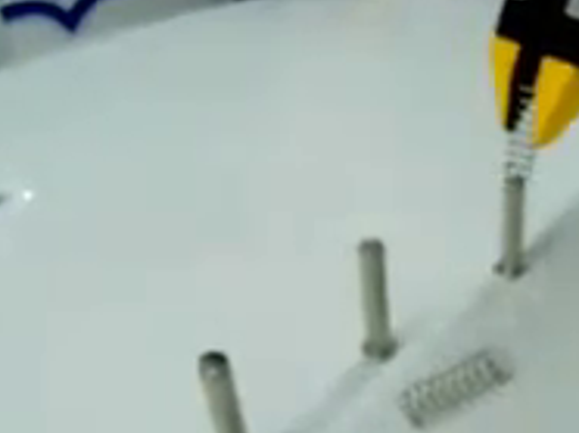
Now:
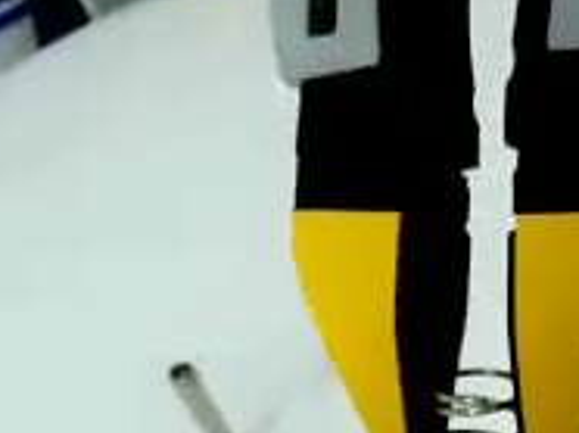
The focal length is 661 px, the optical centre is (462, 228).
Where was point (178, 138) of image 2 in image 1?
[372, 102]
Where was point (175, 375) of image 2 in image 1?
[363, 249]
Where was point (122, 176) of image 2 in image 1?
[314, 117]
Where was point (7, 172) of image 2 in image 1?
[199, 87]
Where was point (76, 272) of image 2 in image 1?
[257, 177]
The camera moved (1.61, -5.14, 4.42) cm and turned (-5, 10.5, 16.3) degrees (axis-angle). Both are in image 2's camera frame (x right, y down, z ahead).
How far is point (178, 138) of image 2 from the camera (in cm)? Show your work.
In image 1: (372, 102)
Lens distortion: too large to triangulate
Depth ≈ 56.5 cm
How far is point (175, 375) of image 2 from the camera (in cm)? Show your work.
In image 1: (363, 249)
Lens distortion: too large to triangulate
Depth ≈ 22.8 cm
